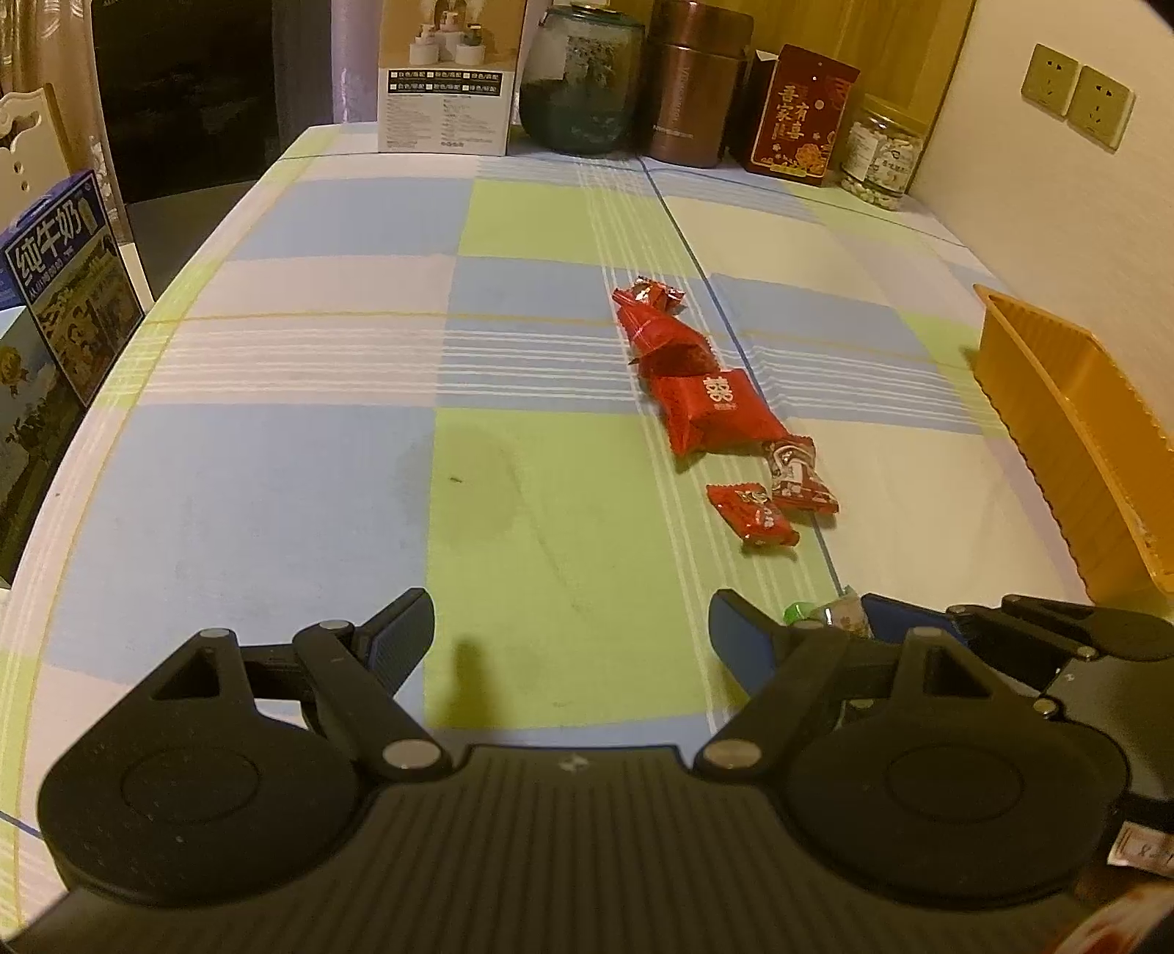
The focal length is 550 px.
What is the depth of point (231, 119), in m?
0.54
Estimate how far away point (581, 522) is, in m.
0.23
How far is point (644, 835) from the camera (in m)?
0.05
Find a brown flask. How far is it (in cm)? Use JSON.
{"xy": [695, 51], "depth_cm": 43.7}
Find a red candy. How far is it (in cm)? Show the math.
Position in the image: (715, 412)
Edges: (713, 373), (725, 448)
Span in the image = sqrt((725 - 713)^2 + (448 - 373)^2) = 76 px
Physical span: about 3.7 cm
Depth = focal length * physical span / span in the image = 550 * 3.7 / 76 = 26.8 cm
